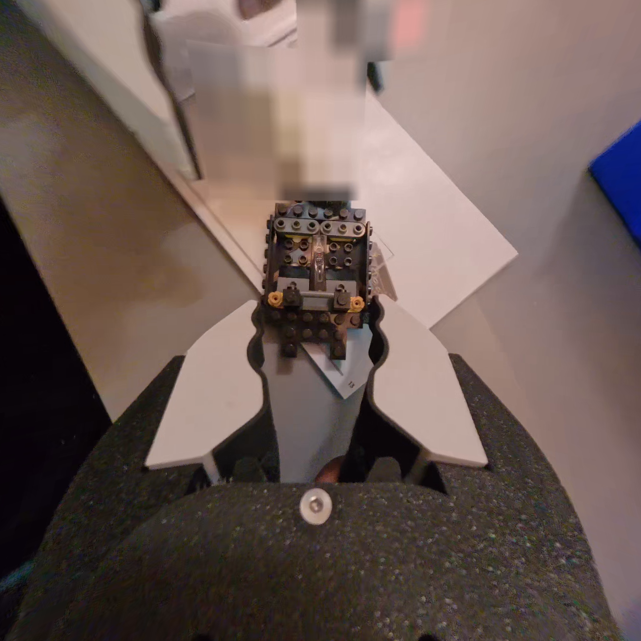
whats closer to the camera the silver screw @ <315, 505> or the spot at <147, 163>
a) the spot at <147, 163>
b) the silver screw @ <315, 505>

b

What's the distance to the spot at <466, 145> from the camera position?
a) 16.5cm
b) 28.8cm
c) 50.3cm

a

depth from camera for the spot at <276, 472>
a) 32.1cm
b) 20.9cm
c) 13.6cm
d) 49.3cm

c

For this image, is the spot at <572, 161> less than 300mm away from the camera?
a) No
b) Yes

b

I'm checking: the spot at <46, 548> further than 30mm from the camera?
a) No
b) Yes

b

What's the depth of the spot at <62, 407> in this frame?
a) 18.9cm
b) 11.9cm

a

